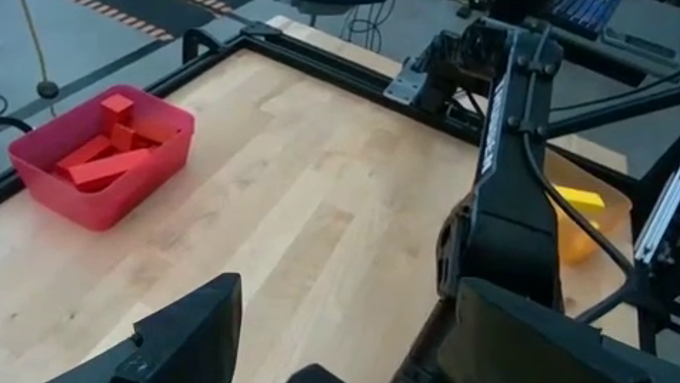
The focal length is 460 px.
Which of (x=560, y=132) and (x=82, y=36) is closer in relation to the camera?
(x=560, y=132)

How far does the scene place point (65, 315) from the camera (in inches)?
16.36

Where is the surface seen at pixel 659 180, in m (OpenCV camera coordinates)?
(0.480, -0.015, 0.734)

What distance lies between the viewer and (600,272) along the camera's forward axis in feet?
2.126

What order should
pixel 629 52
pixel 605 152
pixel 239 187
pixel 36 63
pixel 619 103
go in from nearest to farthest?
pixel 239 187
pixel 619 103
pixel 605 152
pixel 629 52
pixel 36 63

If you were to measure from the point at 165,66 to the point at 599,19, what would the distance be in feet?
6.767

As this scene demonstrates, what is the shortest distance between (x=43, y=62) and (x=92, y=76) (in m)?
0.234

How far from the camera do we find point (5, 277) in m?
0.428

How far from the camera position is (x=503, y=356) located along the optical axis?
0.086 m

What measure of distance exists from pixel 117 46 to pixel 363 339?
2.601 meters

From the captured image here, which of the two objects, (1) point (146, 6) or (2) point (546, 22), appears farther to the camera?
(1) point (146, 6)

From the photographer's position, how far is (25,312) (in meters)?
0.408

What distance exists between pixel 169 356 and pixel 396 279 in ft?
1.636

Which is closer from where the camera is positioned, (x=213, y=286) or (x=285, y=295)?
(x=213, y=286)

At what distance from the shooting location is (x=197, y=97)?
0.728 meters

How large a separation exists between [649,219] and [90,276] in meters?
0.758

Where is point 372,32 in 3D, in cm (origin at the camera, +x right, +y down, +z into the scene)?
(19.1, -98.5, 295.9)

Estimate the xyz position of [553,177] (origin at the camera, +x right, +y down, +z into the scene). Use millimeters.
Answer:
(316, -19, 716)

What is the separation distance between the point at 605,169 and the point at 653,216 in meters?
0.123

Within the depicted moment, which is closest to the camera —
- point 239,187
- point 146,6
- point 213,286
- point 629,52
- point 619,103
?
point 213,286

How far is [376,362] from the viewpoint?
0.461 metres

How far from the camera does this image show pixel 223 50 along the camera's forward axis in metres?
0.823

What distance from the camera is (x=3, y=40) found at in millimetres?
2287
